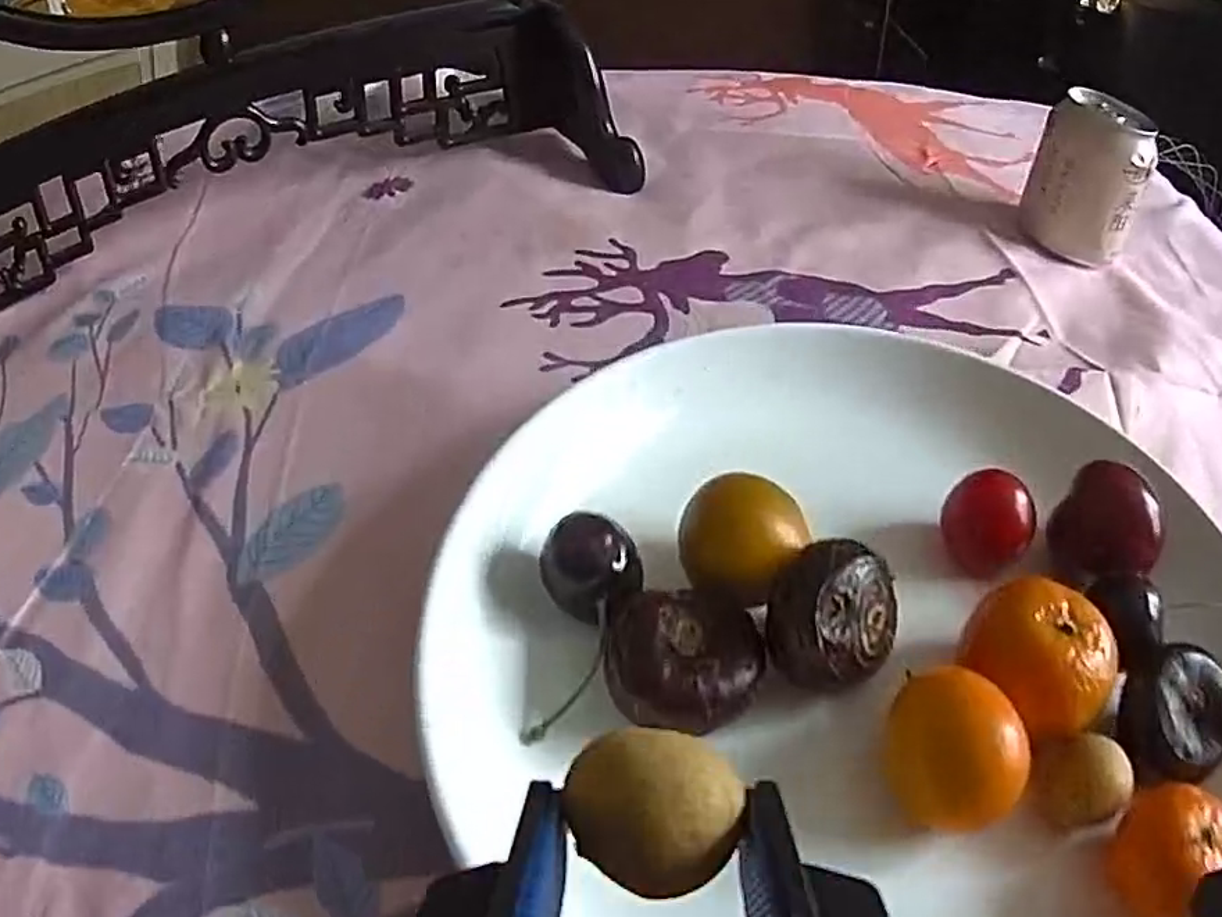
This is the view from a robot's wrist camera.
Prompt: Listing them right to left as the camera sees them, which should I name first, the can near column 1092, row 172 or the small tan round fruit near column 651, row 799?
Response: the can

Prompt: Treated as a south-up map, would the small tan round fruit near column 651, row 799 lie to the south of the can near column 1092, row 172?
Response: no

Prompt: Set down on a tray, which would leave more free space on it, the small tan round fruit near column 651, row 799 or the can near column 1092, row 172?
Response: the small tan round fruit

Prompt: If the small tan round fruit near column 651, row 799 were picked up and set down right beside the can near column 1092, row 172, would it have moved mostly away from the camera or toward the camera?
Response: away from the camera

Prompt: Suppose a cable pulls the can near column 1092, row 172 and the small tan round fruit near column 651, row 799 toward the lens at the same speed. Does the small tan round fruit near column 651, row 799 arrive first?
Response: yes

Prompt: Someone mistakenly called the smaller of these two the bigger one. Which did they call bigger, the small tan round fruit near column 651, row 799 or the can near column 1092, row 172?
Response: the small tan round fruit

